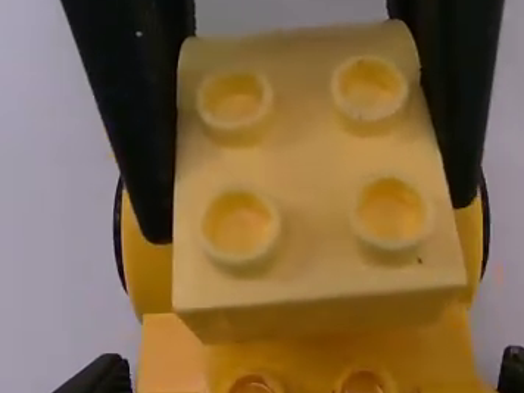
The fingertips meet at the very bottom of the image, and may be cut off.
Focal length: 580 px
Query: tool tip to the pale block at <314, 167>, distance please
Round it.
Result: approx 0.04 metres
